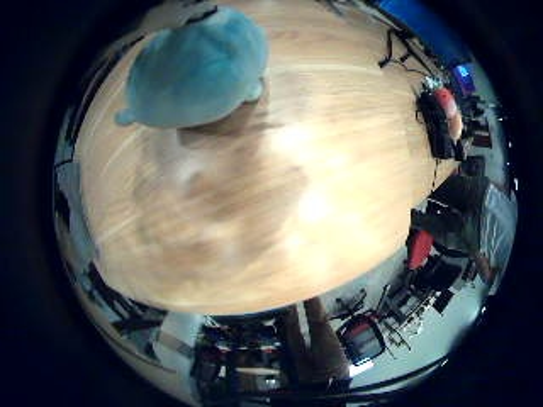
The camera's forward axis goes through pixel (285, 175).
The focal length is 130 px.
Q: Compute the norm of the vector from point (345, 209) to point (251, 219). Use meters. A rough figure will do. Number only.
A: 0.11
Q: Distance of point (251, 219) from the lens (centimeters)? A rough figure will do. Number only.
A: 13
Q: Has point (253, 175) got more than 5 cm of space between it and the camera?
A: yes
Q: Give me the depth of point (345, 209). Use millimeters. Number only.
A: 144
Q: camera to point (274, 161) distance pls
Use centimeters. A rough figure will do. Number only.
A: 13
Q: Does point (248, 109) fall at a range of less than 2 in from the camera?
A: no
